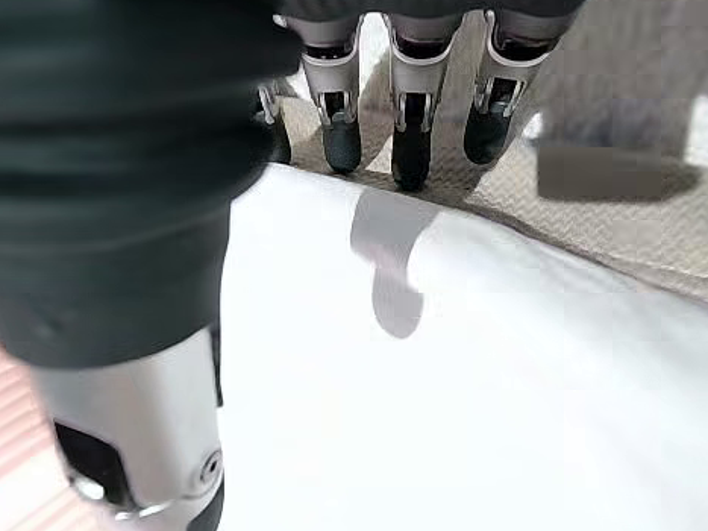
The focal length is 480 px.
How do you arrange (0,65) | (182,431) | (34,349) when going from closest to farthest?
(0,65) → (34,349) → (182,431)

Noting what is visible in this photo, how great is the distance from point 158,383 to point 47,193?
0.067 meters

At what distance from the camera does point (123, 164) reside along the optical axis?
6.7 cm

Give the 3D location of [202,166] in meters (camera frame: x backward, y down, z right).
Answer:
(-0.072, -0.015, -0.023)

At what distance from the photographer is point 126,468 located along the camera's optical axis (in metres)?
0.129

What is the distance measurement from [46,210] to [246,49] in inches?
1.38

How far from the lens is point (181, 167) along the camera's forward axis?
2.77 inches

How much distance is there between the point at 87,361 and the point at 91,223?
0.058 m

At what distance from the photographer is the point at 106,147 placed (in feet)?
0.214

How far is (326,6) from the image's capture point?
0.082 m

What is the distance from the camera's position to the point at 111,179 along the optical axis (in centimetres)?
6.7

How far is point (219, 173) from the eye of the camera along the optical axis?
2.88 inches

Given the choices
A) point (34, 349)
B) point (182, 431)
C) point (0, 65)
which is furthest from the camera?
point (182, 431)

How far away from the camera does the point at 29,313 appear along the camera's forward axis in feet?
0.335

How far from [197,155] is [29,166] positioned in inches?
0.86

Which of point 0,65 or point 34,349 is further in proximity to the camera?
point 34,349

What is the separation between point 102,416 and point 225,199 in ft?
0.260

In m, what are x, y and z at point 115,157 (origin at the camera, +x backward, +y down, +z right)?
(-0.066, -0.015, -0.033)

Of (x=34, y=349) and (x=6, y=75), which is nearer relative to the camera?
(x=6, y=75)

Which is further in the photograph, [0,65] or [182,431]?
[182,431]

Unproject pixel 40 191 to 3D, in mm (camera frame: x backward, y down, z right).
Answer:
(-65, -10, -42)

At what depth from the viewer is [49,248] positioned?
70 millimetres
